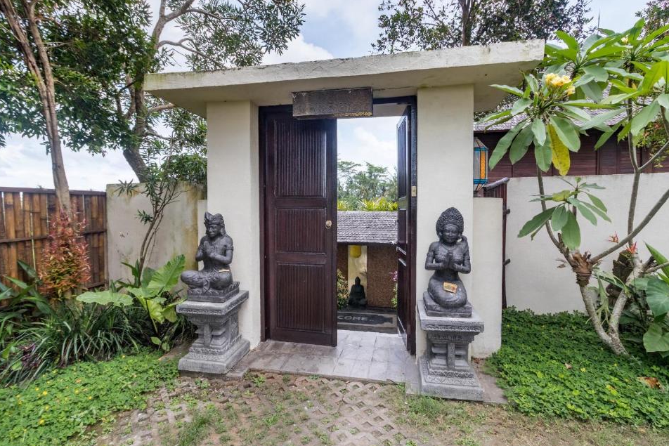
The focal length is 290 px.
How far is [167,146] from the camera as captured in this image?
397 cm

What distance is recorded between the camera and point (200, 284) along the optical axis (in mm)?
2841

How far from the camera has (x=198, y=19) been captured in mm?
5396

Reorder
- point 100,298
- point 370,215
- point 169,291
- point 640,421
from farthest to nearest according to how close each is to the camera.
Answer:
1. point 370,215
2. point 169,291
3. point 100,298
4. point 640,421

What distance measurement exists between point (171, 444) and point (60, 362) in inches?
66.2

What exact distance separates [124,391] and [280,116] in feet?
9.81

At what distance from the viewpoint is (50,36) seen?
3.53 metres

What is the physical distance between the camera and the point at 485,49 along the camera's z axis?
2318 millimetres

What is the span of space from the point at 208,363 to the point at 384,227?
625 cm

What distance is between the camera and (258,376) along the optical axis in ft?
9.06

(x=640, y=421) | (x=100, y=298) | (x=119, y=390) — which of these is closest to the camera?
(x=640, y=421)

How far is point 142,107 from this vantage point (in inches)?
183

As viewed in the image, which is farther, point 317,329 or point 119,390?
point 317,329

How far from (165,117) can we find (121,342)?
346cm

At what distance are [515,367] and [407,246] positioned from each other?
148 centimetres

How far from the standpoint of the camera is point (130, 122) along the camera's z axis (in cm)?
440

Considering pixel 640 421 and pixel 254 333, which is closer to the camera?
pixel 640 421

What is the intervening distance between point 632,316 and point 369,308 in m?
5.55

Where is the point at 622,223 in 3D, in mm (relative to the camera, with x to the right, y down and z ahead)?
(3781, 12, 3709)

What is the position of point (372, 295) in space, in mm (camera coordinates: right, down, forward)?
(1062, 2038, 8048)

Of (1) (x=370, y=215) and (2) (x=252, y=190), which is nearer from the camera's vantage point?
(2) (x=252, y=190)

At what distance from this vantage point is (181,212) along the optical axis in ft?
13.0

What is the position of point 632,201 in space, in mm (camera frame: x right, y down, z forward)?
(2840, -205, 2693)
